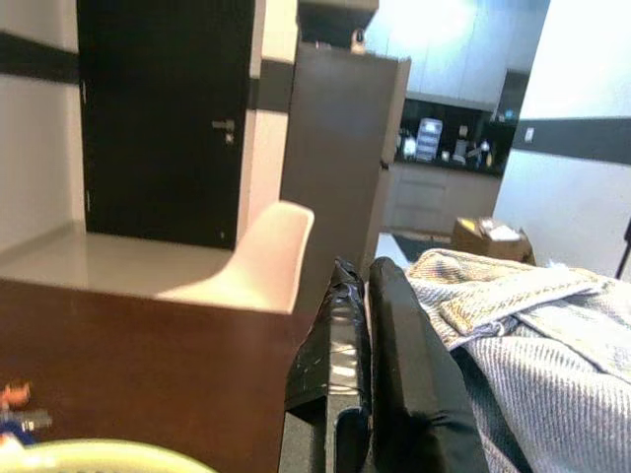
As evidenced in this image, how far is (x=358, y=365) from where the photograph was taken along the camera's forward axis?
0.067 meters

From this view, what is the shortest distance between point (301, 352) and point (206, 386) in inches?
18.21

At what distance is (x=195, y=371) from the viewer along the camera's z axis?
510 millimetres

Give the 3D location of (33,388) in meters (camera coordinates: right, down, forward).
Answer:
(-0.323, 0.173, 0.446)

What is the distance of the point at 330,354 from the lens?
2.68 inches

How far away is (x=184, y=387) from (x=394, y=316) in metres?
0.475

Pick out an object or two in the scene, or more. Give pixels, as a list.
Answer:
- denim (532, 335)

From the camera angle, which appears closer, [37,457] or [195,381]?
[37,457]

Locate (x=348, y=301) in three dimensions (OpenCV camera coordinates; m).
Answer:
(0.006, 0.013, 0.080)

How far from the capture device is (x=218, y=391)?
1.574 feet

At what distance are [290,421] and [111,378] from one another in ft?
1.658

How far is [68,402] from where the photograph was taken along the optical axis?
1.428 feet

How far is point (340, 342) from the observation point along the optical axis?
0.070 m

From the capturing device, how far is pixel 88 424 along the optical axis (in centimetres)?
41.0

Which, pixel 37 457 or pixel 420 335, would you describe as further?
pixel 37 457

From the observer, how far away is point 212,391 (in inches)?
18.86

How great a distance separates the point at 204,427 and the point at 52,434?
0.145 meters

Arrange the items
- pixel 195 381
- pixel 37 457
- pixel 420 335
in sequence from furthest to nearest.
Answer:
pixel 195 381 > pixel 37 457 > pixel 420 335
